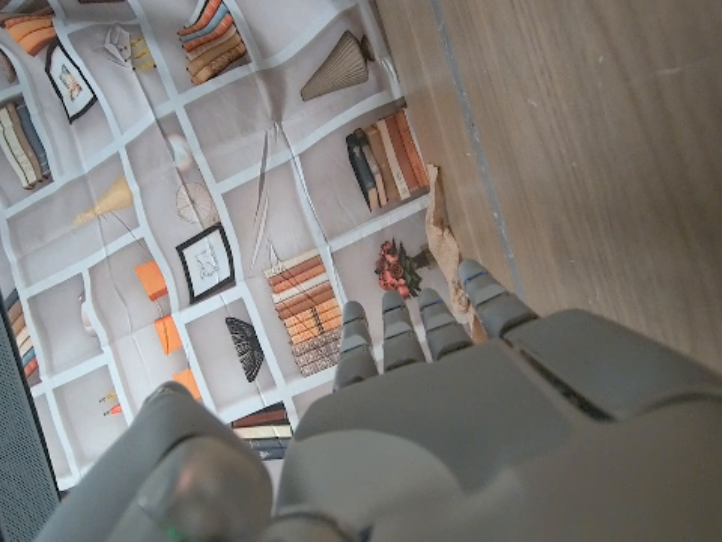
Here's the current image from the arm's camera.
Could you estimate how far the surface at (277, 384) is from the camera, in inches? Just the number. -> 22.8
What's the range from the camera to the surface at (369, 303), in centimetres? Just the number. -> 56.7
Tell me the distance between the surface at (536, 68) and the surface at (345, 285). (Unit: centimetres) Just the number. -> 42.9
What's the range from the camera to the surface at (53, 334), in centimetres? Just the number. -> 62.5
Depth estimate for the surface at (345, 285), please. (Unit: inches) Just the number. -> 22.4
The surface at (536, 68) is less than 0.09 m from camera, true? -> nope
